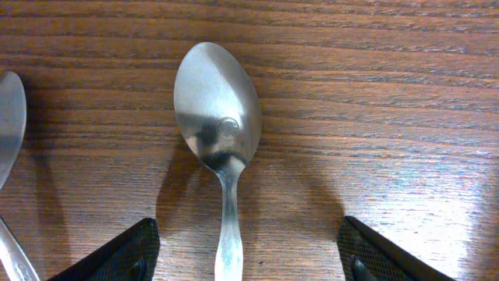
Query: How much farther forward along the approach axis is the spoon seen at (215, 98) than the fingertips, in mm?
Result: 7 millimetres
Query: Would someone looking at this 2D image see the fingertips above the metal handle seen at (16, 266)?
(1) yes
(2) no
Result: 1
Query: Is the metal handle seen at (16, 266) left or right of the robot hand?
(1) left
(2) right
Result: 1
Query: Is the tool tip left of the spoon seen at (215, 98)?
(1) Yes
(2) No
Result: 2
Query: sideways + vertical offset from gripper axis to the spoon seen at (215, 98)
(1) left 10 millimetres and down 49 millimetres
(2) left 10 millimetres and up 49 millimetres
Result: 2
